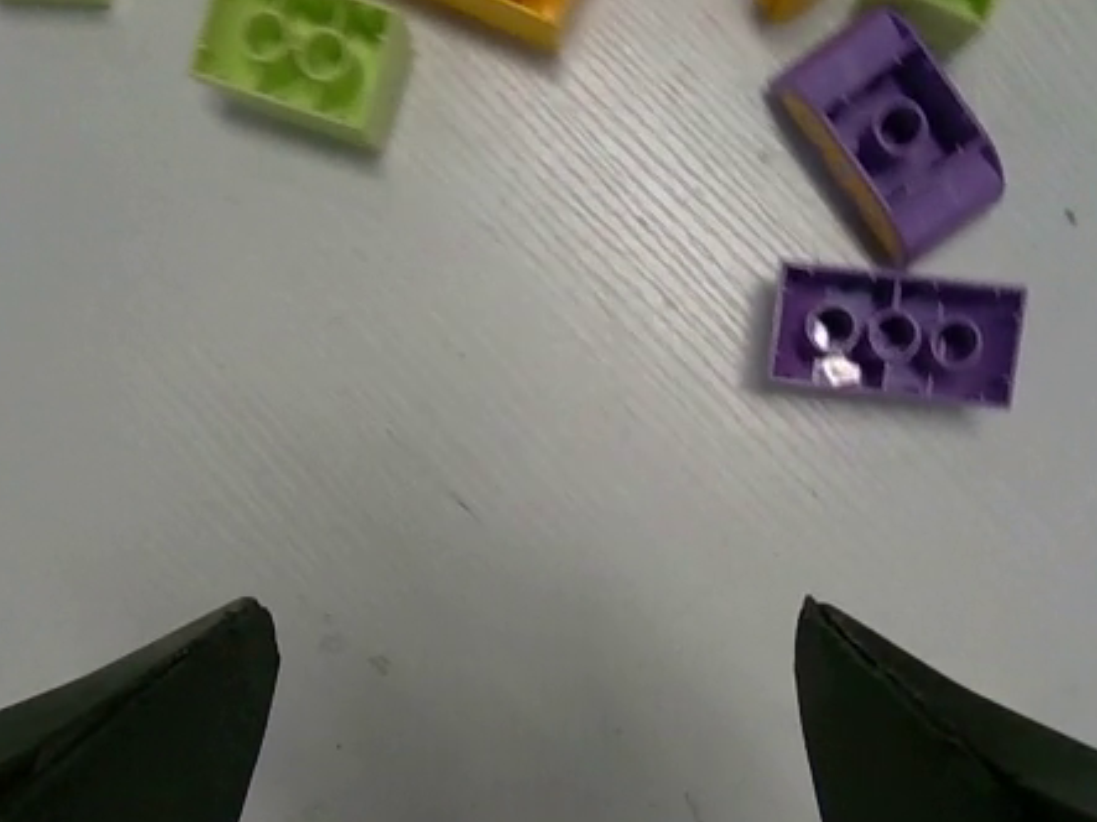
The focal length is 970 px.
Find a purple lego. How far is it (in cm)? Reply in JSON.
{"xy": [902, 142], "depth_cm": 25.5}
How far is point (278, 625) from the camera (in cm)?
28.2
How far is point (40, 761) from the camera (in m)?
0.085
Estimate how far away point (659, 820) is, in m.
0.284
